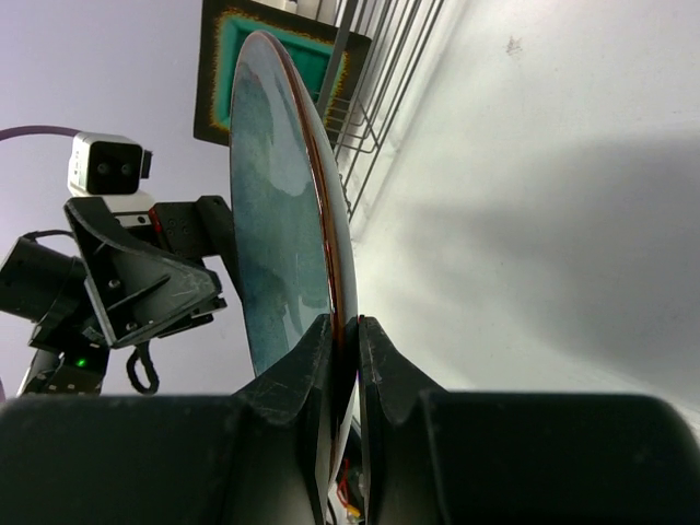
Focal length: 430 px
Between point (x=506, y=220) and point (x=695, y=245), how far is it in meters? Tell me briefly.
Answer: They're about 0.136 metres apart.
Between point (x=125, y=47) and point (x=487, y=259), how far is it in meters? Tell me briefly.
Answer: They're about 0.659 metres apart.
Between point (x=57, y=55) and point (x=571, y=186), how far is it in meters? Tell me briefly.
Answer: They're about 0.741 metres apart.
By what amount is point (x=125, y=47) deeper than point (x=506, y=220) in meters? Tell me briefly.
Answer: It's 0.341 metres farther away.
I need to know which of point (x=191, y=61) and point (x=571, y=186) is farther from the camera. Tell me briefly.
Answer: I think point (x=191, y=61).
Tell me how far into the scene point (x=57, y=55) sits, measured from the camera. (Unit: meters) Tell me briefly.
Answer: I'd estimate 0.647 metres.
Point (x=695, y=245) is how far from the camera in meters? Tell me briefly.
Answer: That's 0.211 metres.
